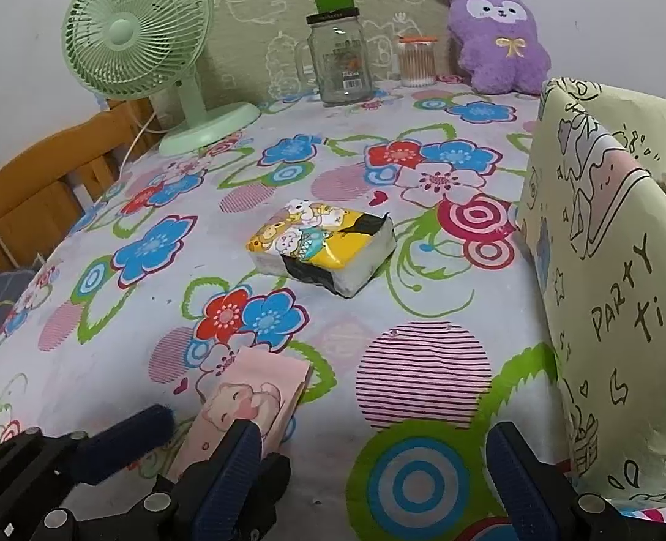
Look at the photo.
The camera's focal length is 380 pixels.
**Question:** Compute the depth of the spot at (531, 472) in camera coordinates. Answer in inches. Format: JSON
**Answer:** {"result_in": 2.7}

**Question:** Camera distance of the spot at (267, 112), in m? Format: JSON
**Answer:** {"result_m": 0.563}

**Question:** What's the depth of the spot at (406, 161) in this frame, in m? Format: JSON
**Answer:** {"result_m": 0.310}

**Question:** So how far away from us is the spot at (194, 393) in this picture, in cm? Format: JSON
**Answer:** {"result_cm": 17.2}

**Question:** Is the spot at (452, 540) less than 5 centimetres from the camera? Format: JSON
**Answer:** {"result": false}

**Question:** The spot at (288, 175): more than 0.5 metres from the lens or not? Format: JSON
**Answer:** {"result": false}

